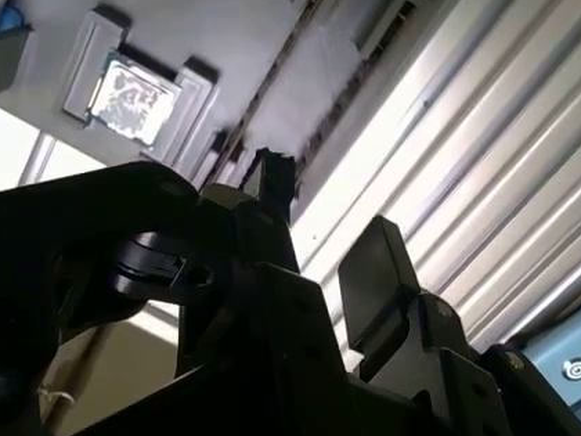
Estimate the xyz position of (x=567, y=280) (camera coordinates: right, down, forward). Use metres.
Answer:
(0.168, 0.038, 0.324)

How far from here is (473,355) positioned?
10.9 cm

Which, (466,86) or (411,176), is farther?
(411,176)

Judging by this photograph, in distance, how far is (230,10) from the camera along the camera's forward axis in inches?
10.23

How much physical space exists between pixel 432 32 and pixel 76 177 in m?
0.215

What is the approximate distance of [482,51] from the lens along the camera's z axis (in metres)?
0.268

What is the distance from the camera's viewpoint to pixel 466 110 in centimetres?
28.2

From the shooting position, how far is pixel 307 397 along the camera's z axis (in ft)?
0.231

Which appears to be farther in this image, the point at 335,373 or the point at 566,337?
the point at 566,337

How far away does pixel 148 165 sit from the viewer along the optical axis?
0.369 ft

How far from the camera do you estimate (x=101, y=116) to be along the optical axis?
0.904 feet

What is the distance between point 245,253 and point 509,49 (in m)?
0.221

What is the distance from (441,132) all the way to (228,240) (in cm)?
21.0

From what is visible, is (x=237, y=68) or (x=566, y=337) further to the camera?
(x=566, y=337)

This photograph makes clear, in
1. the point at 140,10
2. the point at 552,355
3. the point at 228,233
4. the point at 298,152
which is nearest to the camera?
the point at 228,233

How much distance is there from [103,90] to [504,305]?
26.0 centimetres

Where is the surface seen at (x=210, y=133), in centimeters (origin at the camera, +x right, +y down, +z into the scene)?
(-4.1, -4.3, 28.6)

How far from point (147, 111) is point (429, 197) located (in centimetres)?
15.7

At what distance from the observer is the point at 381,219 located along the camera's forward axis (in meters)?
0.145

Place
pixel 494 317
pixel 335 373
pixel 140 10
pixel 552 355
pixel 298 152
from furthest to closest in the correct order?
pixel 494 317, pixel 552 355, pixel 298 152, pixel 140 10, pixel 335 373

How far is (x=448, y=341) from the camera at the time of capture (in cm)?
10.6

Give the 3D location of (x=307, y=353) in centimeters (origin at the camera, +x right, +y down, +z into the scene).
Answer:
(0.3, 2.0, 8.0)

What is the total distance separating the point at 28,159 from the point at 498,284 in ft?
0.926
